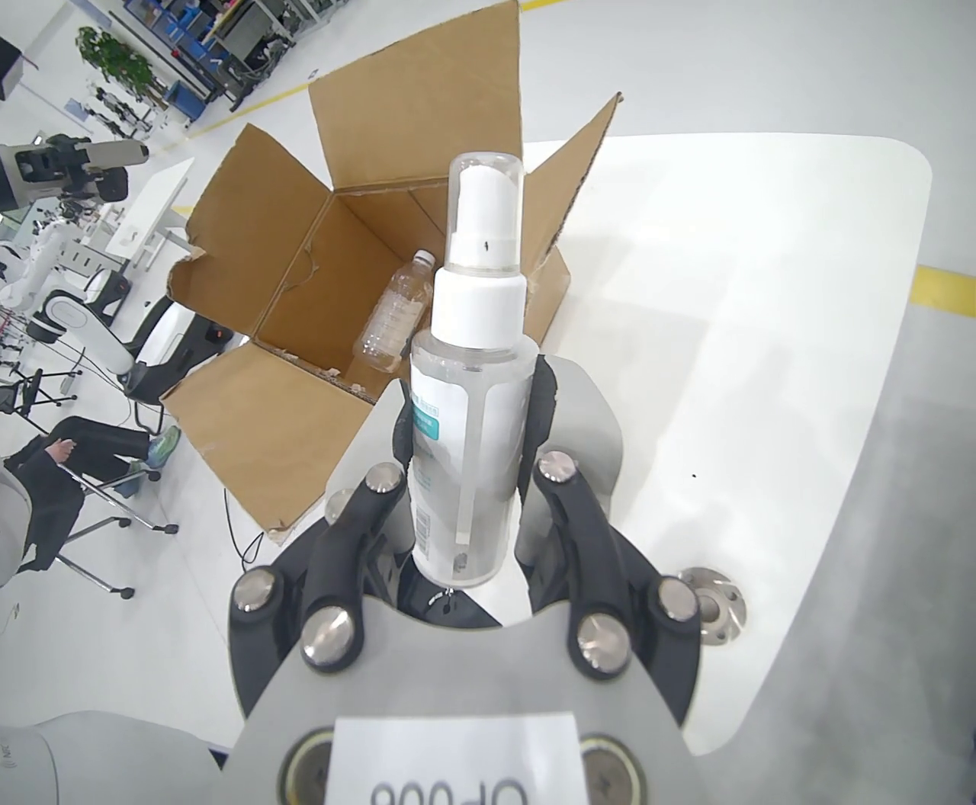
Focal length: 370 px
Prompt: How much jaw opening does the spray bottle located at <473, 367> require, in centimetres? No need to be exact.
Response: Probably around 3 cm.

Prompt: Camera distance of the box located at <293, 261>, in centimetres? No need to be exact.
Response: Approximately 48 cm.

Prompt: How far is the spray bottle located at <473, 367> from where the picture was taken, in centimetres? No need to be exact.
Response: Depth: 9 cm.

